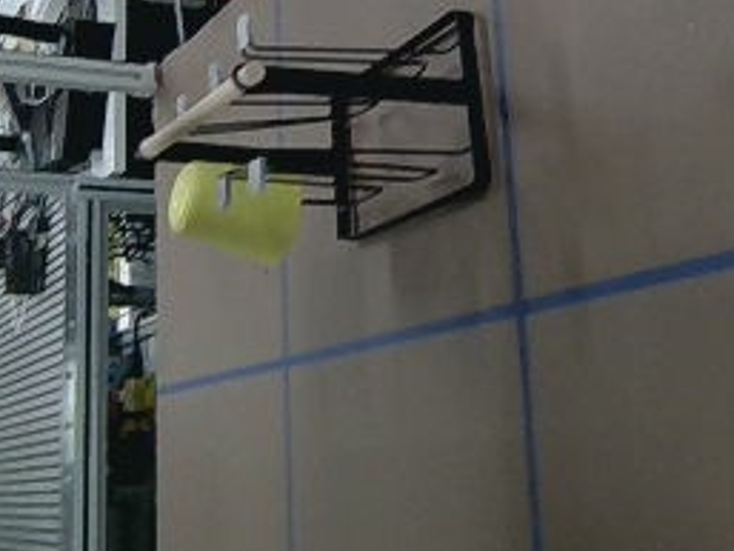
Along the viewing direction, how far away is the spot at (709, 161)? Reply in plain English. Answer: It's about 701 mm away.
How far back from the lens is the spot at (512, 49)? Reply in plain English. Answer: About 881 mm.
Of the spot at (498, 184) and the spot at (361, 381), which is a longer way from the camera? Reply in plain English. Answer: the spot at (361, 381)
Which one is deeper in the image, the spot at (555, 27) or the spot at (32, 415)? Reply in plain English. Answer: Looks like the spot at (32, 415).
